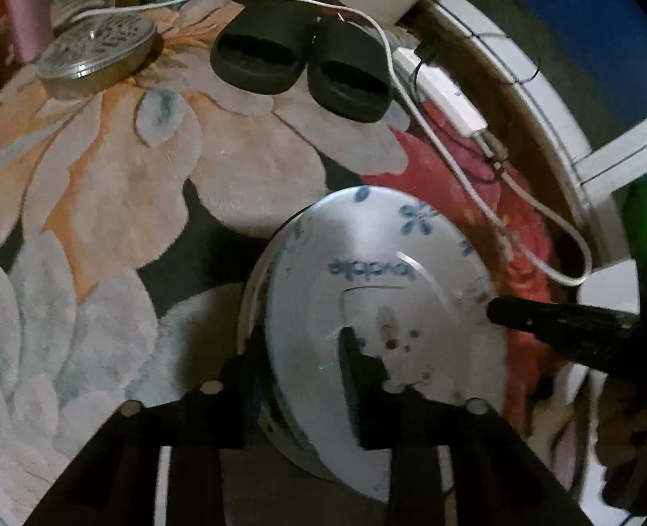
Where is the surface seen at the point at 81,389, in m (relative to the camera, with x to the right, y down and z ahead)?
(-0.149, 0.079, 0.111)

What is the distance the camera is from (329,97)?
0.791 feet

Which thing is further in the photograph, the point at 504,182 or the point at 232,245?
the point at 504,182

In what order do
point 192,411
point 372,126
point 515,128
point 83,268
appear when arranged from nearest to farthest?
point 192,411, point 83,268, point 372,126, point 515,128

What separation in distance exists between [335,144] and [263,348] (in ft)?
0.680

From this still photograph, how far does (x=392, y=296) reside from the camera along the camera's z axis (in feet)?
0.573

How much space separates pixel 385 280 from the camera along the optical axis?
0.580 feet

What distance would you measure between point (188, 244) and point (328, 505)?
0.213 meters

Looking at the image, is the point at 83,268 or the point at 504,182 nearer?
the point at 83,268

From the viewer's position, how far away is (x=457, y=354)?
16.2 centimetres

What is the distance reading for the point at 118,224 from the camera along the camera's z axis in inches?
5.89

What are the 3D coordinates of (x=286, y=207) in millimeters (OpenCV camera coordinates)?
(-27, -41, 204)

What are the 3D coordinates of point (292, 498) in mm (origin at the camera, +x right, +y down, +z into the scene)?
(-18, 163, 142)

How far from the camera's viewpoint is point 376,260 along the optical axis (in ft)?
0.581

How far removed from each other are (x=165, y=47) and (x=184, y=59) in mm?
40

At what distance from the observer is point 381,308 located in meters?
0.168

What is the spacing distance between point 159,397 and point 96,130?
0.699 ft

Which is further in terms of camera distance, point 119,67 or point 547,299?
point 547,299

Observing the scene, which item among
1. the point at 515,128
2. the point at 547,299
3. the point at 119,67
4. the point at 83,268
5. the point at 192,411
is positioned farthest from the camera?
the point at 515,128

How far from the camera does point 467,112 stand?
0.352 meters

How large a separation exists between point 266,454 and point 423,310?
141 mm

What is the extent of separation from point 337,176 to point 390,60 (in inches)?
8.10

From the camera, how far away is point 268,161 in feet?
0.690
